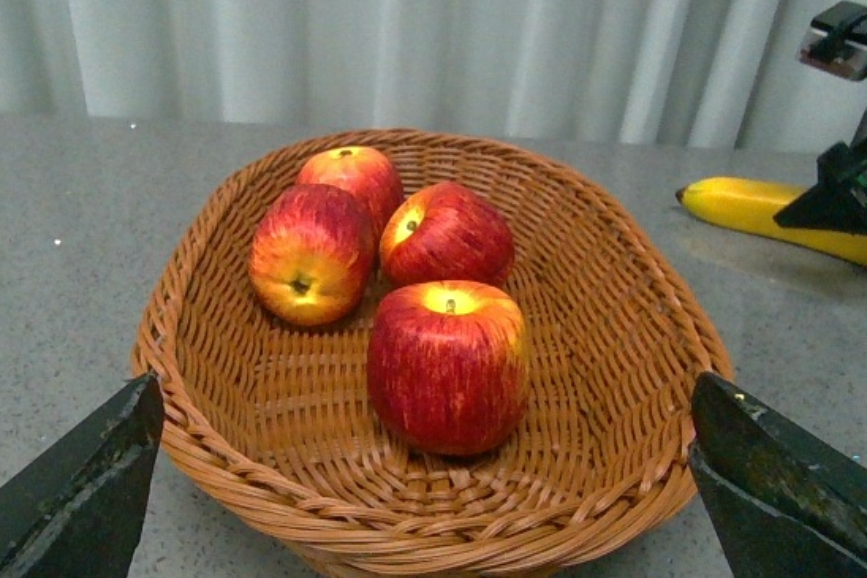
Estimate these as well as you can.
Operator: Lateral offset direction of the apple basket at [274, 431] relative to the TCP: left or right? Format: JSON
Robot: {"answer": "left"}
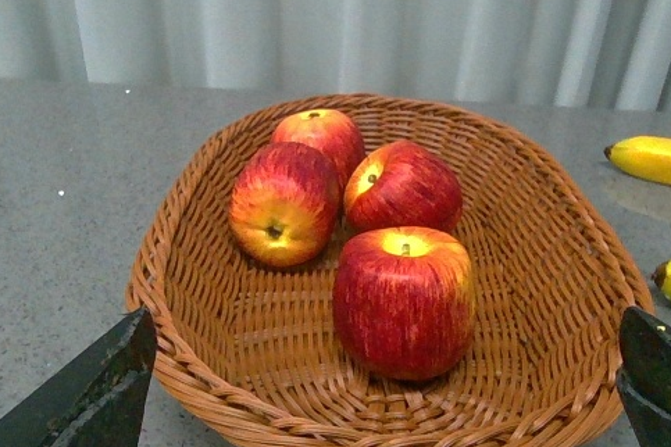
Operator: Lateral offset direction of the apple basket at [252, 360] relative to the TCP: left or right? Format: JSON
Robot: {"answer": "left"}
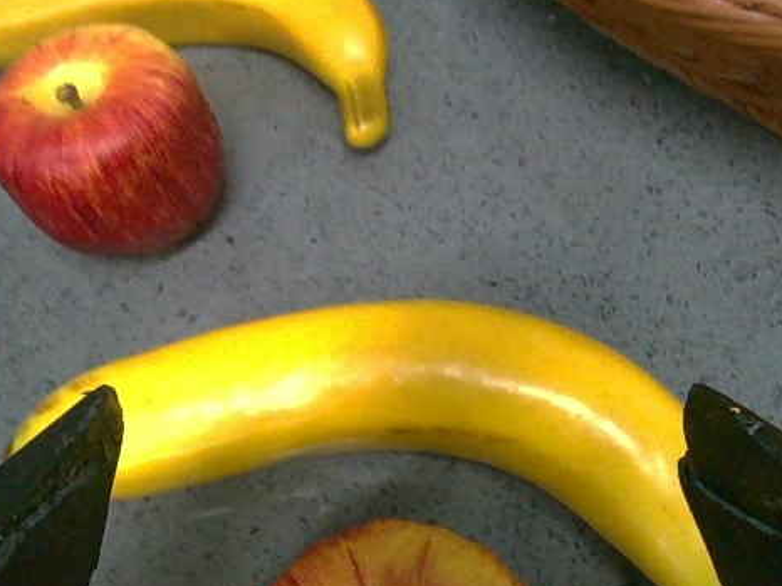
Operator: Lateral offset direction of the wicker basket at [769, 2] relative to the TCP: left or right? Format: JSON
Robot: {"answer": "right"}
